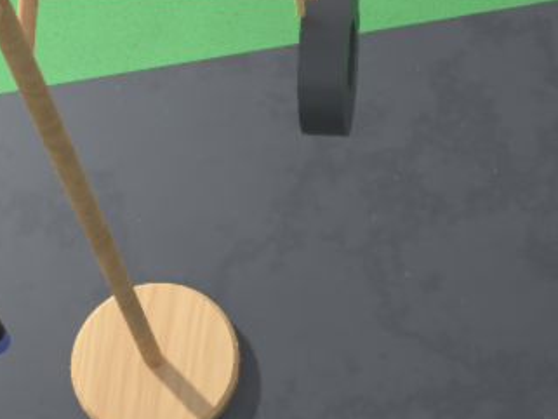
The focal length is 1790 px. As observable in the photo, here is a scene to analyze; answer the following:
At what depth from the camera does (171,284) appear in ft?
3.866

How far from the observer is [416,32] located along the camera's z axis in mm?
1256

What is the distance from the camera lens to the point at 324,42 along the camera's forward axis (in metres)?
0.736

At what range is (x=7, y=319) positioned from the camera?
3.908 ft

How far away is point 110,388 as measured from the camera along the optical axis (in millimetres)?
1148
